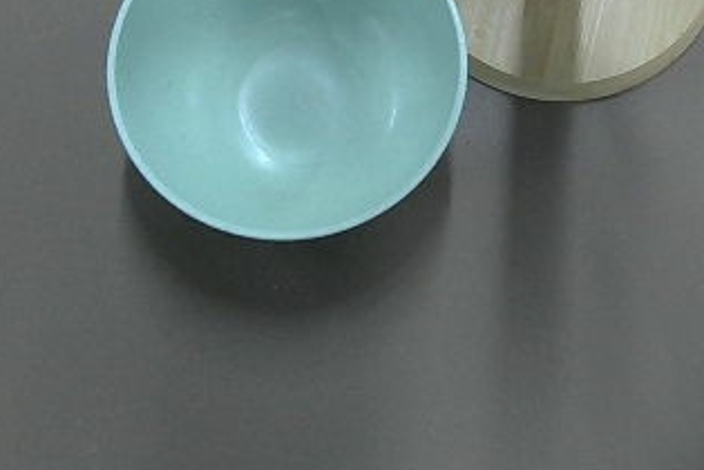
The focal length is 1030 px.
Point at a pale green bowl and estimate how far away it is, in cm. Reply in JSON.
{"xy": [287, 57], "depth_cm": 43.7}
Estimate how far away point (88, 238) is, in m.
0.427
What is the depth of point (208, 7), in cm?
41.9
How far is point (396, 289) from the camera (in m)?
0.427
